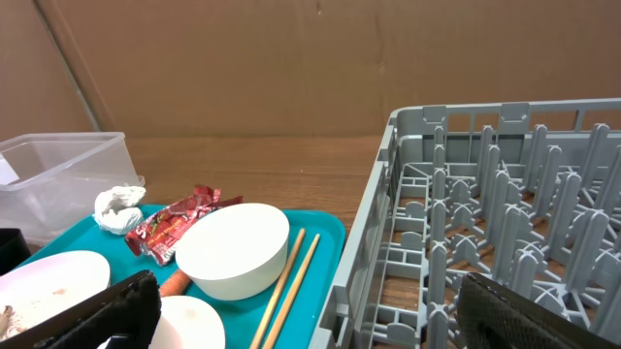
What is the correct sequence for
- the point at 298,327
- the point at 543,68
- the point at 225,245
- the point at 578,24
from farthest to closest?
the point at 543,68
the point at 578,24
the point at 225,245
the point at 298,327

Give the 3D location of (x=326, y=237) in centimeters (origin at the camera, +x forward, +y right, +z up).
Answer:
(37.7, 2.2, -7.8)

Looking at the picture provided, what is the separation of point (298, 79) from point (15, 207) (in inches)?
19.56

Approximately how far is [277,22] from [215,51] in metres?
0.161

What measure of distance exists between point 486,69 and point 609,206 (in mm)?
277

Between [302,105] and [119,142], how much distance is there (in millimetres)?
343

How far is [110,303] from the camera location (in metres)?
0.072

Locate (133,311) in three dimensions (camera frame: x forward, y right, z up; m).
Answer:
(0.081, -0.045, -0.036)

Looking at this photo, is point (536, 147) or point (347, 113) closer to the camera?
point (536, 147)

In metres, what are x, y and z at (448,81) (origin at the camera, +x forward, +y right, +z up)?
(0.538, 0.242, 0.157)

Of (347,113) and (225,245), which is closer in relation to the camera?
(225,245)

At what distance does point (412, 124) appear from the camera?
44.1 centimetres

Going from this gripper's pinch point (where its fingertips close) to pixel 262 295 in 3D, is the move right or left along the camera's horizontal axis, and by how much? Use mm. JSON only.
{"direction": "left", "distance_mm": 45}

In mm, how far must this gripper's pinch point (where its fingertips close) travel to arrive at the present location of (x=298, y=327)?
210

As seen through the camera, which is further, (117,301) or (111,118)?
(111,118)

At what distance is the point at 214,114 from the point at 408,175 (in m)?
0.494

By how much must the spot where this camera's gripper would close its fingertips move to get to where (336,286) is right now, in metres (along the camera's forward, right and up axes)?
(0.094, 0.017, -0.033)

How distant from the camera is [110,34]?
0.746 metres

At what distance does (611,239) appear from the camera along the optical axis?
0.961 feet

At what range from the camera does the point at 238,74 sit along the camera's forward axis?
2.208 ft

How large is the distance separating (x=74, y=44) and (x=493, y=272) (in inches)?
40.19

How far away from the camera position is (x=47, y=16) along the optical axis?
2.592ft

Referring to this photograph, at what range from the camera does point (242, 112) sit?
719 mm

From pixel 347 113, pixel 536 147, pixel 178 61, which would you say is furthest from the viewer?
pixel 178 61

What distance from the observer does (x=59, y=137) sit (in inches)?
24.35

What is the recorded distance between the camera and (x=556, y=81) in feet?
1.594

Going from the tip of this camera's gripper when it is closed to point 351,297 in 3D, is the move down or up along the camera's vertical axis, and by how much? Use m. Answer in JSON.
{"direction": "down", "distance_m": 0.045}
